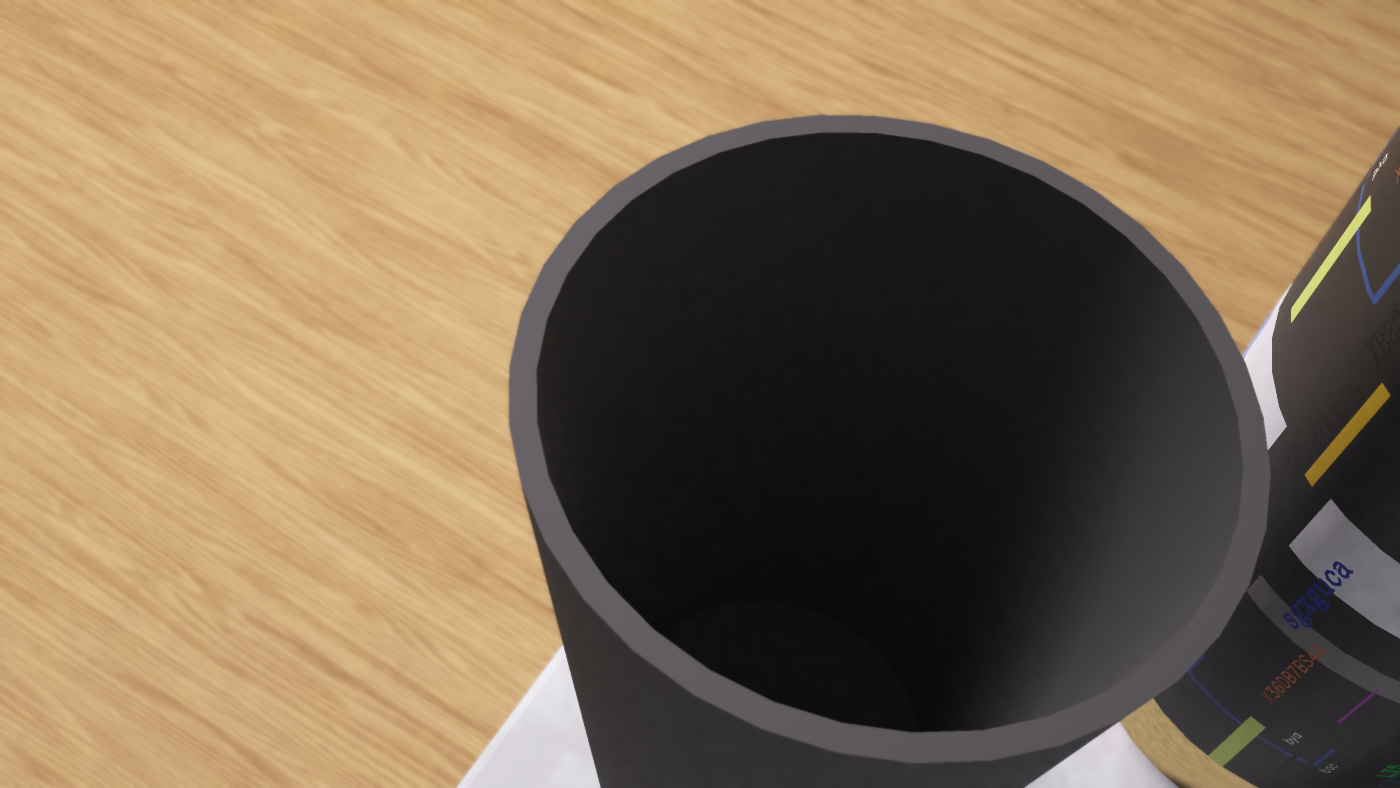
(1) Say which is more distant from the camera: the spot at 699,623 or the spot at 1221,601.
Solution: the spot at 699,623
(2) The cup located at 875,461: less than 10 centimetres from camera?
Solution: no
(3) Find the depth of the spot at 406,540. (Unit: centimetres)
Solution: about 110.4 centimetres
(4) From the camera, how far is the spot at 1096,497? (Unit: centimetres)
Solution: about 19.5 centimetres
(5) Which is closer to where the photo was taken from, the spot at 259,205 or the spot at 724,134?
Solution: the spot at 724,134
